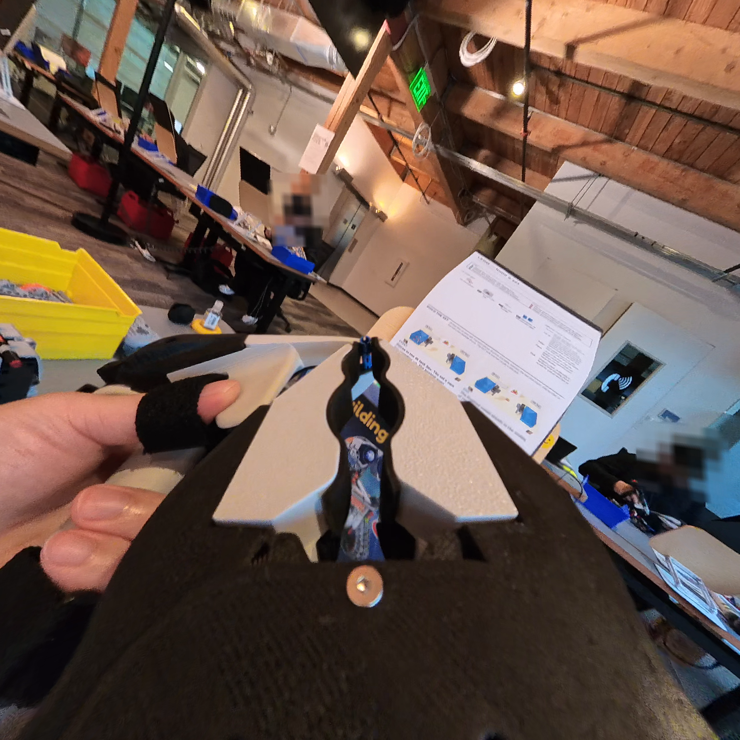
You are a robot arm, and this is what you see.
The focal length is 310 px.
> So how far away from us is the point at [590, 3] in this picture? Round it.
227 cm
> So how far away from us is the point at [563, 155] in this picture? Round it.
347 cm
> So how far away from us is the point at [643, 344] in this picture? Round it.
367 cm
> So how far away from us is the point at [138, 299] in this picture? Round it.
220 cm
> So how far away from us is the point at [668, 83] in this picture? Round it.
215 cm
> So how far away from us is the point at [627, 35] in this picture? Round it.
218 cm
